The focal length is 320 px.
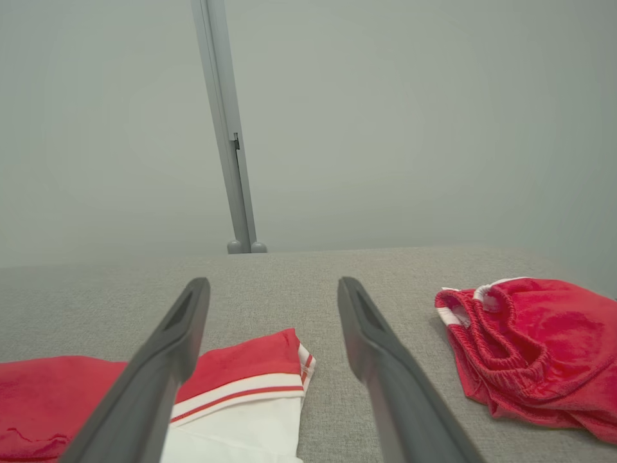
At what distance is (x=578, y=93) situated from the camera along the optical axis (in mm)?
659

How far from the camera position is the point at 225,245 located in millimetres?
829

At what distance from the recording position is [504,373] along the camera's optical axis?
21.9cm

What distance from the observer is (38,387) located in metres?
0.228

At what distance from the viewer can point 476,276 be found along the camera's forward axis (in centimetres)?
40.2

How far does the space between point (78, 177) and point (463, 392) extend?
2.967 ft

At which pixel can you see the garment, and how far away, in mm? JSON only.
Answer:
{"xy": [235, 380], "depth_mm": 227}

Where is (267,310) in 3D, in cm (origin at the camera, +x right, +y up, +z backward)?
(-4.6, -8.6, -33.7)

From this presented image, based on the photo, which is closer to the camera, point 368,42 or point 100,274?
point 100,274

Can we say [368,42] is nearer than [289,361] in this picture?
No

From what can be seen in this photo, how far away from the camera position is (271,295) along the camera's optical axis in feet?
1.196

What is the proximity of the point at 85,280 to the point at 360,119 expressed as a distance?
58.5 cm

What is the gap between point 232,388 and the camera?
223 millimetres

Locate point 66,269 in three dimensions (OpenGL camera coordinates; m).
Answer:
(-0.404, -0.061, -0.476)

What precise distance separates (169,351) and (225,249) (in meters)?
0.784

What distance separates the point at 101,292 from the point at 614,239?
1.049 metres

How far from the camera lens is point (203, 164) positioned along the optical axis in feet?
2.421

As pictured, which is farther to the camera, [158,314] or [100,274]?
[100,274]
